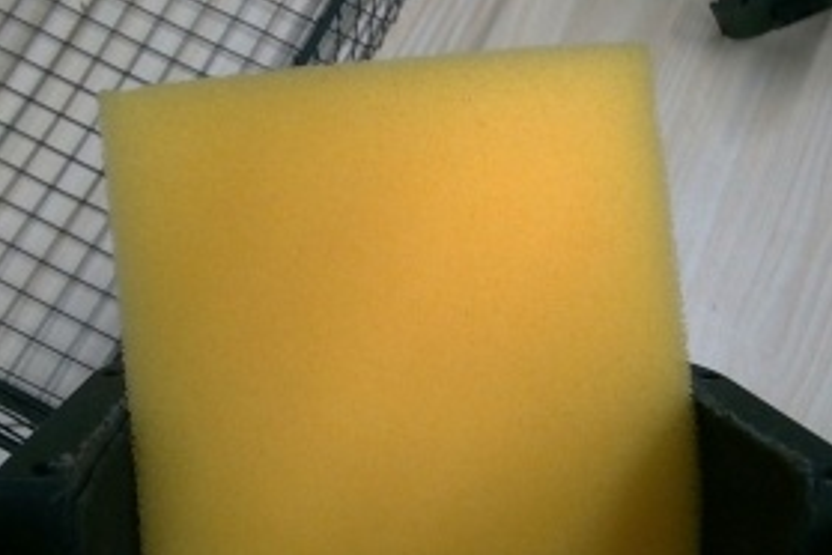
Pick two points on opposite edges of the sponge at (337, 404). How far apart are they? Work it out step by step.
Real size ≈ 6.7 cm
Endpoints: (134, 425), (686, 369)
Size in pixels = √((686 - 134)² + (425 - 369)²) = 555 px
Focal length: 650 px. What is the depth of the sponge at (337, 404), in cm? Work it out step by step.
Depth = focal length · real size / size in pixels = 650 · 6.7 / 555 = 7.8 cm
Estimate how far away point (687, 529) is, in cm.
7.9
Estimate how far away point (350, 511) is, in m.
0.073
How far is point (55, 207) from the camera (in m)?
0.233
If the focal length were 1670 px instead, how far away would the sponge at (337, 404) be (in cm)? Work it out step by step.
Depth = focal length · real size / size in pixels = 1670 · 6.7 / 555 = 20.2 cm
